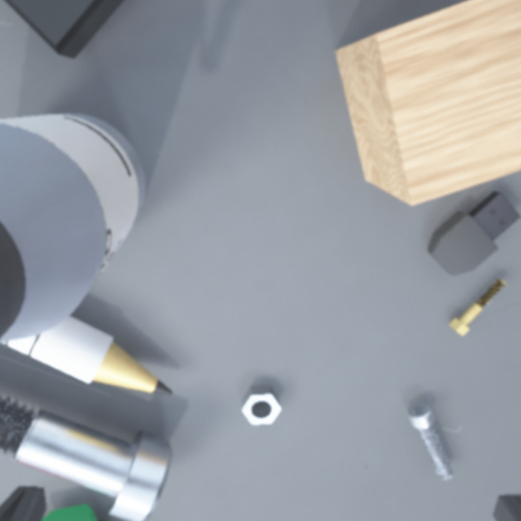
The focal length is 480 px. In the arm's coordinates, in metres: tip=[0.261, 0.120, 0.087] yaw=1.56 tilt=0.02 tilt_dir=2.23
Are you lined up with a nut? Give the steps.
Nut: pixel (260, 413)
Going straight down, the gripper lands at: (244, 291)
Error right in the image ~ 0.009 m
Error up in the image ~ -0.050 m
Image right, in the arm's axes = (cos(yaw), sin(yaw)) = (cos(1.56), sin(1.56)) = (0.011, 1.000)
Image up, in the arm's axes = (-sin(yaw), cos(yaw)) = (-1.000, 0.011)
Move = error right * image right + error up * image up = 0.009 * (0.011, 1.000) + (-0.050) * (-1.000, 0.011) = (0.050, 0.008) m
New position = tip + move = (0.261, 0.120) + (0.050, 0.008) = (0.311, 0.128) m
Distance to move = sqrt(0.050**2 + 0.008**2) = 0.051 m
Lined up (within 0.02 m)? 0.051 >= 0.02, so no
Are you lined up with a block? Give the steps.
Block: pixel (463, 92)
Going straight down, the gripper lands at: (244, 291)
Error right in the image ~ 0.047 m
Error up in the image ~ 0.069 m
Image right, in the arm's axes = (cos(yaw), sin(yaw)) = (cos(1.56), sin(1.56)) = (0.011, 1.000)
Image up, in the arm's axes = (-sin(yaw), cos(yaw)) = (-1.000, 0.011)
Move = error right * image right + error up * image up = 0.047 * (0.011, 1.000) + 0.069 * (-1.000, 0.011) = (-0.068, 0.048) m
New position = tip + move = (0.261, 0.120) + (-0.068, 0.048) = (0.193, 0.168) m
Distance to move = sqrt((-0.068)**2 + 0.048**2) = 0.083 m
Lined up (within 0.02 m)? 0.083 >= 0.02, so no
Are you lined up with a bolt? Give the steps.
Bolt: pixel (475, 307)
Going straight down, the gripper lands at: (244, 291)
Error right in the image ~ 0.084 m
Error up in the image ~ -0.003 m
Image right, in the arm's axes = (cos(yaw), sin(yaw)) = (cos(1.56), sin(1.56)) = (0.011, 1.000)
Image up, in the arm's axes = (-sin(yaw), cos(yaw)) = (-1.000, 0.011)
Move = error right * image right + error up * image up = 0.084 * (0.011, 1.000) + (-0.003) * (-1.000, 0.011) = (0.004, 0.084) m
New position = tip + move = (0.261, 0.120) + (0.004, 0.084) = (0.265, 0.204) m
Distance to move = sqrt(0.004**2 + 0.084**2) = 0.084 m
Lined up (within 0.02 m)? 0.084 >= 0.02, so no
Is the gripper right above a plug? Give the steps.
Plug: pixel (471, 234)
Going straight down, the gripper lands at: (244, 291)
Error right in the image ~ 0.075 m
Error up in the image ~ 0.026 m
Image right, in the arm's axes = (cos(yaw), sin(yaw)) = (cos(1.56), sin(1.56)) = (0.011, 1.000)
Image up, in the arm's axes = (-sin(yaw), cos(yaw)) = (-1.000, 0.011)
Move = error right * image right + error up * image up = 0.075 * (0.011, 1.000) + 0.026 * (-1.000, 0.011) = (-0.025, 0.075) m
New position = tip + move = (0.261, 0.120) + (-0.025, 0.075) = (0.236, 0.195) m
Distance to move = sqrt((-0.025)**2 + 0.075**2) = 0.079 m
Lined up (within 0.02 m)? 0.079 >= 0.02, so no
